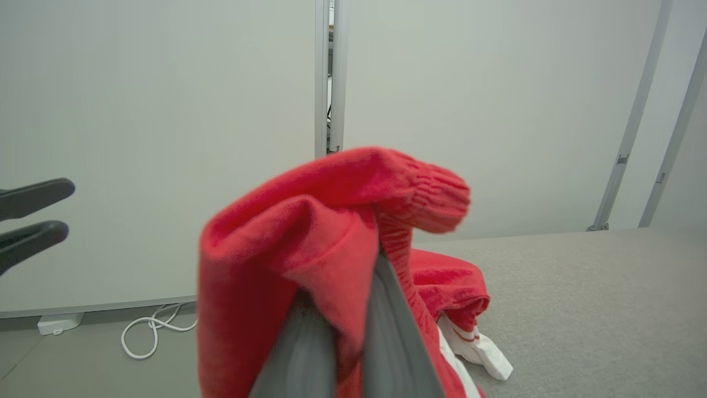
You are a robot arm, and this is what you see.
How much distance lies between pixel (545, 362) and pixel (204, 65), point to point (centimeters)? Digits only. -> 76.8
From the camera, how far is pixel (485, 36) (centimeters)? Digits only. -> 69.5
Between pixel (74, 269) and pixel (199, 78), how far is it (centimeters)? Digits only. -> 58.5
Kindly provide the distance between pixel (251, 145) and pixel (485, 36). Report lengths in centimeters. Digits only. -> 66.9
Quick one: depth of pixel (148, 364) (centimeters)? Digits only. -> 64.0
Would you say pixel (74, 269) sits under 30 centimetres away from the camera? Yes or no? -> no
